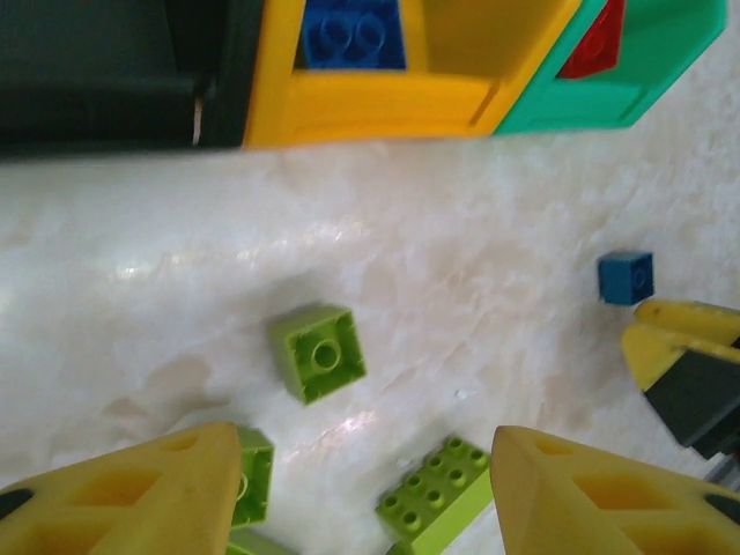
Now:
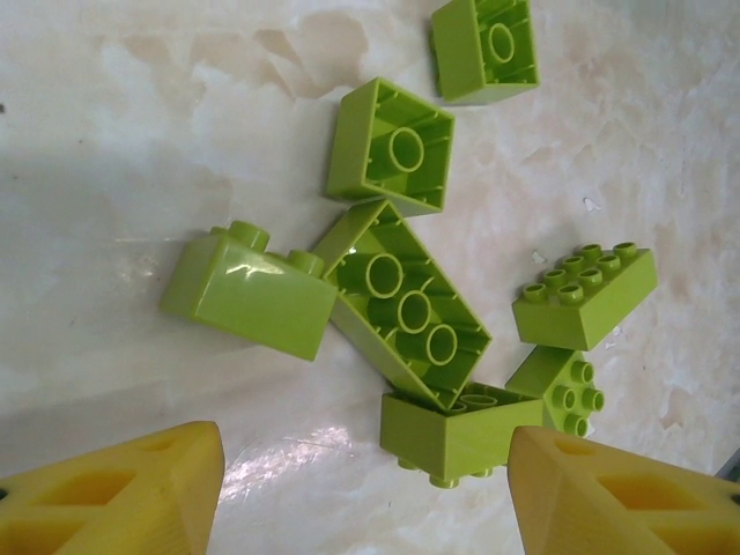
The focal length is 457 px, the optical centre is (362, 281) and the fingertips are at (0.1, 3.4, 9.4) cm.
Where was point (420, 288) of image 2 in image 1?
out of view
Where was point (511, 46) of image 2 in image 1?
[337, 353]
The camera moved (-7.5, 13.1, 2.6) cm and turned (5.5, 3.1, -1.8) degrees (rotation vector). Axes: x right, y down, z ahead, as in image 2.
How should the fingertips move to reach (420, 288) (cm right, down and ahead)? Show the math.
Same point in image 1: out of view, so can't triangulate
Depth ≈ 14.3 cm
Right of the camera = (x − centre x) × depth ÷ focal length = (420 − 362) × 14.3 ÷ 457 = 1.8 cm
Down from the camera = (y − centre y) × depth ÷ focal length = (288 − 281) × 14.3 ÷ 457 = 0.2 cm
Offset = (right, down, depth) − fingertips = (1.8, 0.2, 14.3) − (0.1, 3.4, 9.4) = (1.7, -3.2, 4.9) cm
Between the fingers? no
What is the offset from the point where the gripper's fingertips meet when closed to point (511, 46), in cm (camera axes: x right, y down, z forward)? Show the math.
Same point in image 1: (337, 353)
Lens distortion: small
With the camera's turn undone = (337, 353) rotated by (-5.5, -3.1, 1.8) degrees = (308, 398)
Parallax in y = 398 − 46 = 352 px
Pixels from centre = 398 − 281 = 117 px
Depth = (focal length × move down − pixels from centre × move ahead) ÷ parallax = (457 × 13.1 − 117 × 2.6) ÷ 352 = (5986.7 − 304.2) ÷ 352 = 5682.5 ÷ 352 = 16.1 cm
Right of the camera = (x − centre x) × depth ÷ focal length = (511 − 362) × 16.1 ÷ 457 = 5.2 cm
Down from the camera = (y − centre y) × depth ÷ focal length = (46 − 281) × 16.1 ÷ 457 = -8.3 cm
Offset = (right, down, depth) − fingertips = (5.2, -8.3, 16.1) − (0.1, 3.4, 9.4) = (5.1, -11.7, 6.7) cm
Between the fingers? no
